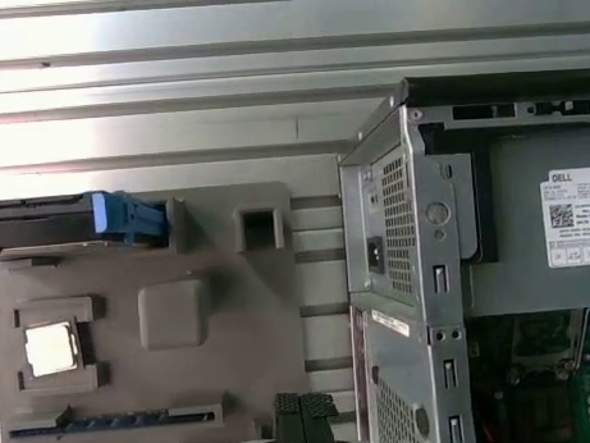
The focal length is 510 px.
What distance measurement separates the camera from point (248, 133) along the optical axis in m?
0.38

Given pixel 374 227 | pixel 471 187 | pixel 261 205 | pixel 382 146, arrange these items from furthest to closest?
pixel 261 205
pixel 374 227
pixel 382 146
pixel 471 187

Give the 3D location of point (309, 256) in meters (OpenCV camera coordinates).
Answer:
(0.010, 0.026, 0.377)

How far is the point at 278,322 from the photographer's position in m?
0.37

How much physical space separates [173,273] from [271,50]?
18.2cm

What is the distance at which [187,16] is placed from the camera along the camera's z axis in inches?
14.97

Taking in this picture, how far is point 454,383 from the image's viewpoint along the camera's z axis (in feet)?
0.68

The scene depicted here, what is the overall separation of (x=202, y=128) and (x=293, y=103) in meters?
0.07

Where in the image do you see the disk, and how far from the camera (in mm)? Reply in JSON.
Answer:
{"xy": [14, 222], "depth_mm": 211}

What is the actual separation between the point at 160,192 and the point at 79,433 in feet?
0.56

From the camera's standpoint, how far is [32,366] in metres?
0.34

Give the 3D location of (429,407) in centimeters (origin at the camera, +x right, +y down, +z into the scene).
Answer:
(5.5, 7.6, 21.0)

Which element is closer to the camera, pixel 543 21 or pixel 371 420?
pixel 371 420

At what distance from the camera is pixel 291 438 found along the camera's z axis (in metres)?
0.13

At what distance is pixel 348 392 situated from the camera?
0.37 m

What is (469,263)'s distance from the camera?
213mm

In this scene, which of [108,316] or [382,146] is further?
[108,316]

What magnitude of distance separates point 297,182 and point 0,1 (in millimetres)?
263
